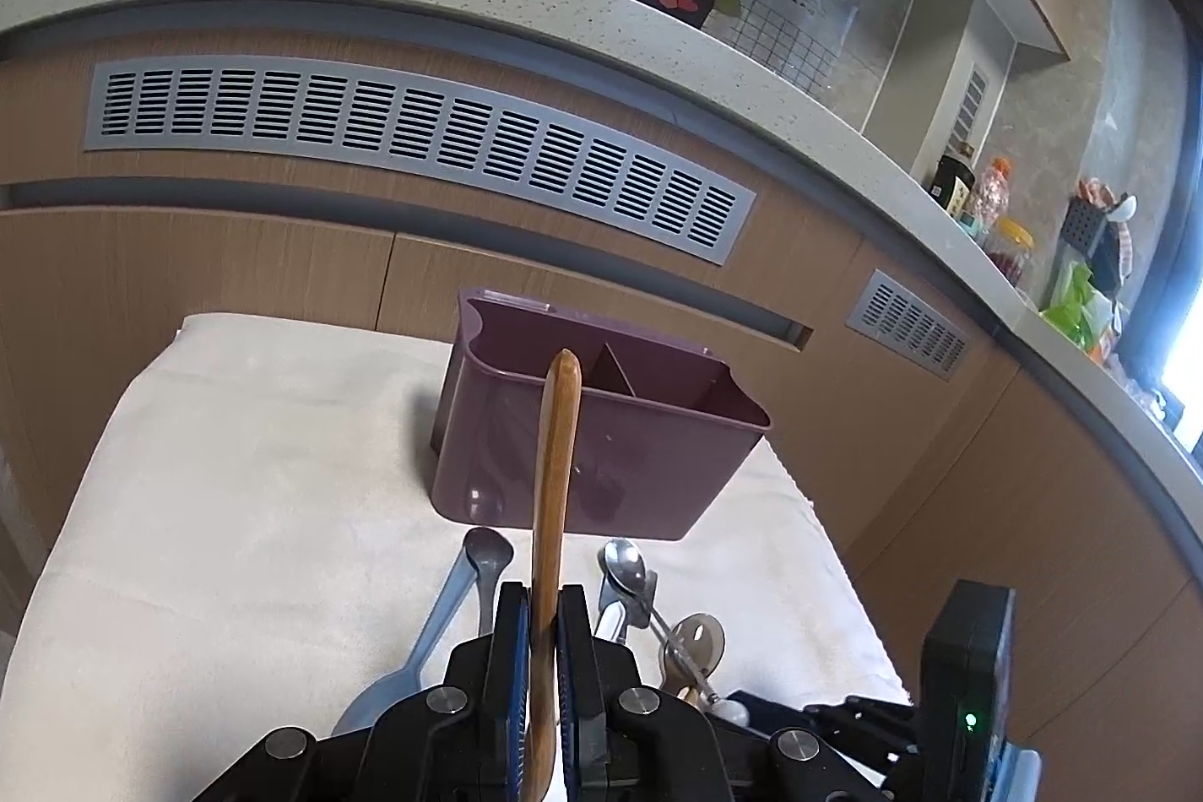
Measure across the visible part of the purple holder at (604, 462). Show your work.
True size ≈ 13.1 cm
Opposite edges: (578, 534), (622, 327)
Size in pixels = √((622 − 578)² + (534 − 327)²) = 212 px
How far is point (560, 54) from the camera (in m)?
0.303
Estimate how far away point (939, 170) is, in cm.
67.5
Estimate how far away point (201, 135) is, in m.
0.281
